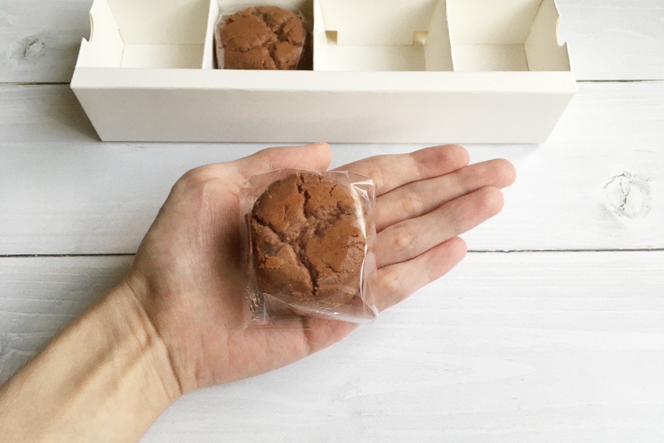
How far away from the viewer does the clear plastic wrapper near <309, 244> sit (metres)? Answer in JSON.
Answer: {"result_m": 0.374}
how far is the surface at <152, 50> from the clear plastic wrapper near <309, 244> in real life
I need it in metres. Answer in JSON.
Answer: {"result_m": 0.186}
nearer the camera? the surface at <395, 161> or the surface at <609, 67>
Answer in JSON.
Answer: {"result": "surface at <395, 161>"}
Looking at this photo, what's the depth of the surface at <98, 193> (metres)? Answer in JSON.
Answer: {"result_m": 0.459}
